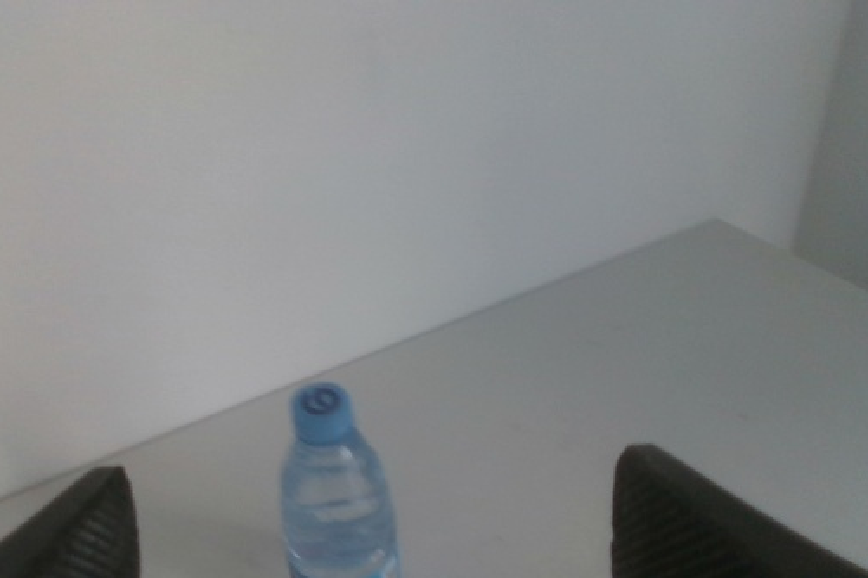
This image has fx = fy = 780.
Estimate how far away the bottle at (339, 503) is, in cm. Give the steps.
Real span ≈ 6.0 cm
Opposite edges: (280, 510), (391, 498)
Span in the image = √((391 - 280)² + (510 - 498)²) = 112 px
Depth = focal length · real span / span in the image = 780 · 6.0 / 112 = 41.8 cm
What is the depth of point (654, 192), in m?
0.77
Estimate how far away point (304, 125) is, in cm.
54.1
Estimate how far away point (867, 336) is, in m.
0.67
